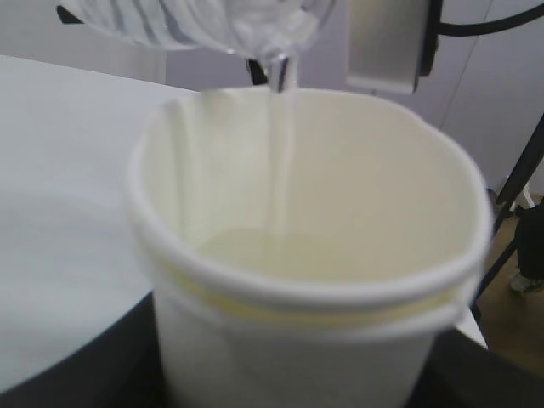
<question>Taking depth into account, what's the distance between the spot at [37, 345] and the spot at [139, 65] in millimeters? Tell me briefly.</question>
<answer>Straight line: 1178 mm.</answer>
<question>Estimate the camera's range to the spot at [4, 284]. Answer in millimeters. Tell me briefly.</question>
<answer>It's 206 mm away.</answer>
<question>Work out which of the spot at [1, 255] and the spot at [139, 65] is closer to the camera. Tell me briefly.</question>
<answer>It's the spot at [1, 255].</answer>
